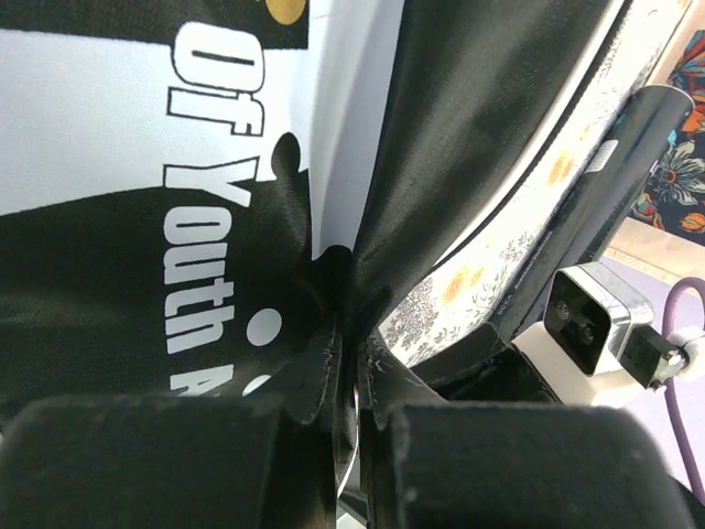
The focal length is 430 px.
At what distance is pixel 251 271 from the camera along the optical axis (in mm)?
128

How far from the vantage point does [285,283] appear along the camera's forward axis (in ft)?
0.456

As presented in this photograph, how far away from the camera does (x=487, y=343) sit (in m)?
0.221

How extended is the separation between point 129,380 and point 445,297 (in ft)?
0.873

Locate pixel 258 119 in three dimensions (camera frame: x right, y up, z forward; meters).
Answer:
(-0.024, 0.037, 0.107)

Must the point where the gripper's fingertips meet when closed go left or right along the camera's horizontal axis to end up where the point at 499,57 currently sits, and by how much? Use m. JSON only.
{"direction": "right", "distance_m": 0.051}

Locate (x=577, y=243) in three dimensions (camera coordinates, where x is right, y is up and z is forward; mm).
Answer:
(251, 29, 479)

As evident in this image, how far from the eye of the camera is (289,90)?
11.1 cm

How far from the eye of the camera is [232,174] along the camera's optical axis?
10.9 cm

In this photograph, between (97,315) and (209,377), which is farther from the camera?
(209,377)

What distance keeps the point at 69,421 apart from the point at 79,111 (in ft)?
0.231

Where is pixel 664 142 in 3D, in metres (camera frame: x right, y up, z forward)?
(0.342, 0.138, 0.467)

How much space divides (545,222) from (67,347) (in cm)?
48.4

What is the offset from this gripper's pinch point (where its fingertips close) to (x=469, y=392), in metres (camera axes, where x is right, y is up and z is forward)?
(0.060, -0.043, 0.065)

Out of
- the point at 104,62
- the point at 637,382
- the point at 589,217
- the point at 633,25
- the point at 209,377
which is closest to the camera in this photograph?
the point at 104,62

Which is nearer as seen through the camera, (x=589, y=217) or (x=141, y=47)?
(x=141, y=47)

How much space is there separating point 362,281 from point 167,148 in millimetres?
75

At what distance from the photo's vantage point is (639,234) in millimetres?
554

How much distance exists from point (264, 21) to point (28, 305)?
0.269 ft

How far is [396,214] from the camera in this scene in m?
0.153

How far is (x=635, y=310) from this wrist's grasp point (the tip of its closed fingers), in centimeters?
13.1

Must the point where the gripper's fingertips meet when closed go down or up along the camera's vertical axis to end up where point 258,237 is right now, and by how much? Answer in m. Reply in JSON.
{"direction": "up", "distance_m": 0.028}

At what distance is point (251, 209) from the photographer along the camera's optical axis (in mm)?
118

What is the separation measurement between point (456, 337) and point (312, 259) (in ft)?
1.051

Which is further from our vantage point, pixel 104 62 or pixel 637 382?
pixel 637 382

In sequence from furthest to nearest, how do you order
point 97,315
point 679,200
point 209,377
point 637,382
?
point 679,200 → point 637,382 → point 209,377 → point 97,315

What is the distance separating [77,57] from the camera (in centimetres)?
7.7
